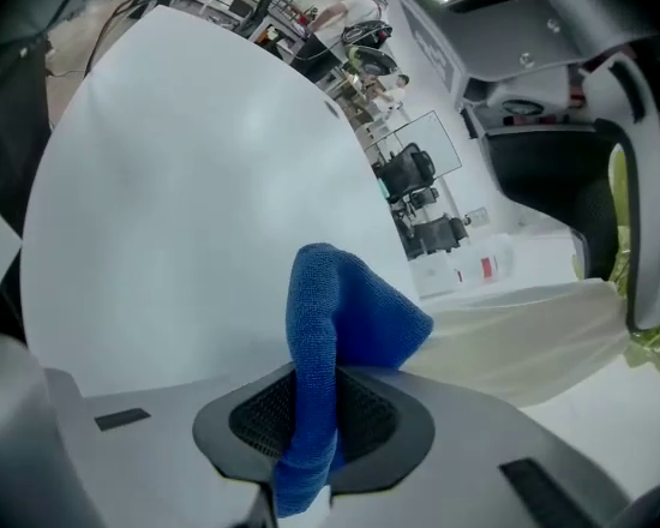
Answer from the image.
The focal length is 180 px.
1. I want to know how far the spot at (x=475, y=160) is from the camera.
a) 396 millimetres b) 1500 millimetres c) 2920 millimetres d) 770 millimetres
c
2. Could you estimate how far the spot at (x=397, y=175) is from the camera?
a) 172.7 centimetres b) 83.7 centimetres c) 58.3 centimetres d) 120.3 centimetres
a
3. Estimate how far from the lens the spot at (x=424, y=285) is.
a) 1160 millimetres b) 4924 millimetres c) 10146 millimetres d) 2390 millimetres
a
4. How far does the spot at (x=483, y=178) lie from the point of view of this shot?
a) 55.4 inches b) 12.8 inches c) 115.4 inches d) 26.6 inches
c
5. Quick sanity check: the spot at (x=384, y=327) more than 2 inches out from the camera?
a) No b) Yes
b
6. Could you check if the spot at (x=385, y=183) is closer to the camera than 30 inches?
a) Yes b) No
b
